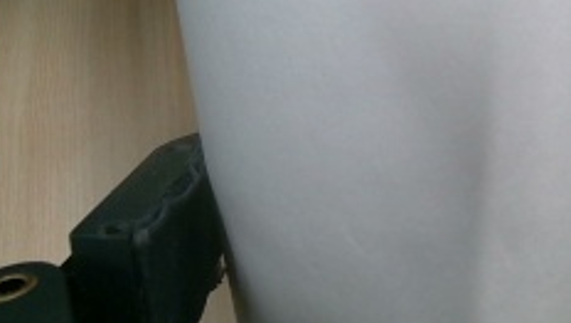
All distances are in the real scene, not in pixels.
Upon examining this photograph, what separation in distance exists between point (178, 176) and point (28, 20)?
253mm

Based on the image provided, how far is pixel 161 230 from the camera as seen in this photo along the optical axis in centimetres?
7.1

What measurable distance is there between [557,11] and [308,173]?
32mm

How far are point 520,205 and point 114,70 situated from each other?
0.241m

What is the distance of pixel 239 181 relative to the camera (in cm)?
7.2

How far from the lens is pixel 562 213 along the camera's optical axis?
5.8 cm

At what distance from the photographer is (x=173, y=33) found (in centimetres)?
27.2

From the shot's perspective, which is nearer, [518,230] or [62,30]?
[518,230]

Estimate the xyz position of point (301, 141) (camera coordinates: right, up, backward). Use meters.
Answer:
(0.002, 0.002, -0.062)

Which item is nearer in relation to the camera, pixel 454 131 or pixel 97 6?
pixel 454 131

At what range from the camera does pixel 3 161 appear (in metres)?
0.256

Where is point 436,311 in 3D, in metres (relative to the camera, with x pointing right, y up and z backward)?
(0.018, -0.018, -0.062)

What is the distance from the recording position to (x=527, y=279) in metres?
0.060

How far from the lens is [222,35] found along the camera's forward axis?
6.4 centimetres

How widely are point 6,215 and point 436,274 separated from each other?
225 mm

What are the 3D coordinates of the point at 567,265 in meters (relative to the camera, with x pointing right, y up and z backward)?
(0.034, -0.013, -0.060)

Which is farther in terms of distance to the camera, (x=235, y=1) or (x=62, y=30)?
(x=62, y=30)

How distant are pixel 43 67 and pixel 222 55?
0.786 feet

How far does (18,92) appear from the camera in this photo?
0.894 ft

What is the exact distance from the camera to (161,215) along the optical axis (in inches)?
2.85
